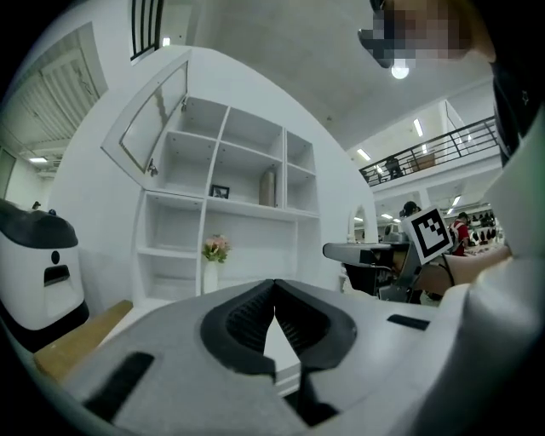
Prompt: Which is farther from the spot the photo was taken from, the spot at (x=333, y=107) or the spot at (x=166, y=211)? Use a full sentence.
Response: Out of the spot at (x=333, y=107) and the spot at (x=166, y=211), the one further from the camera is the spot at (x=333, y=107).

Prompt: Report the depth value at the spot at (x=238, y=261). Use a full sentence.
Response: Measured from the camera, the spot at (x=238, y=261) is 78.1cm away.

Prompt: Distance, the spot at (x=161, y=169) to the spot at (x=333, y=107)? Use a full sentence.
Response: The Euclidean distance from the spot at (x=161, y=169) to the spot at (x=333, y=107) measures 575.9cm.

